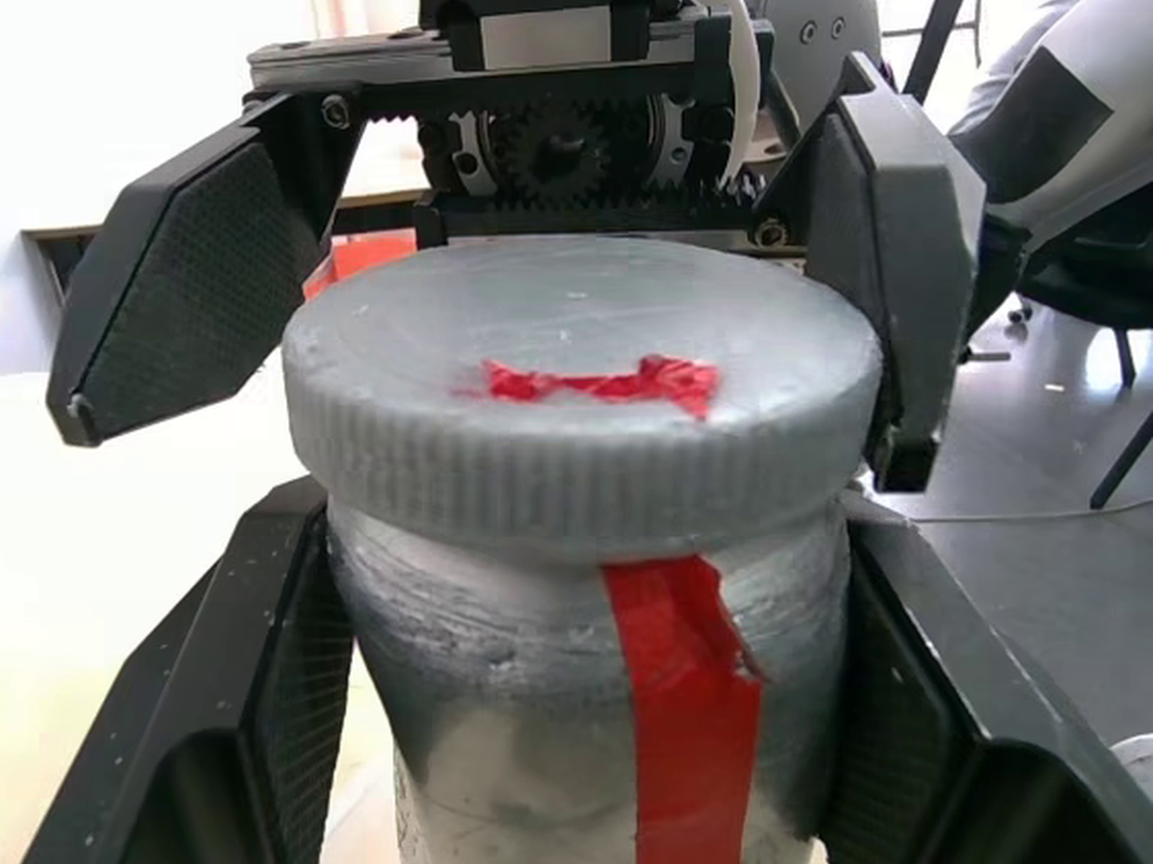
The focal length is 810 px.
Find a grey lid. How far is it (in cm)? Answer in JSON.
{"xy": [568, 473], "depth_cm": 5.5}
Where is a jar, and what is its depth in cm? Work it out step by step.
Location: (568, 801)
Edge pixels: (338, 583), (846, 583)
Size in pixels = 846 - 338 = 508 px
Physical size: about 4.4 cm
Distance = focal length * physical size / size in pixels = 810 * 4.4 / 508 = 7.0 cm
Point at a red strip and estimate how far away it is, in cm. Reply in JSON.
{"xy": [695, 688], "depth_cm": 6.1}
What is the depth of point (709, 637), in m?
0.060
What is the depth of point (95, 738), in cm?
6.1
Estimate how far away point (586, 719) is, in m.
0.062
